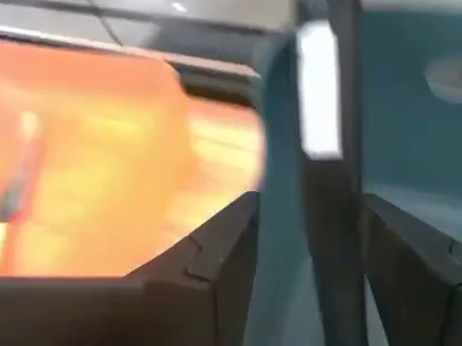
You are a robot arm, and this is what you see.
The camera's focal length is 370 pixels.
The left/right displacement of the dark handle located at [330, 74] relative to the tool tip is 0.4 centimeters to the right.
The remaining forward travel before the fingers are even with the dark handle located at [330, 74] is 1.3 centimeters.
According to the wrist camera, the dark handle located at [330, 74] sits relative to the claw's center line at 3.7 centimeters up.
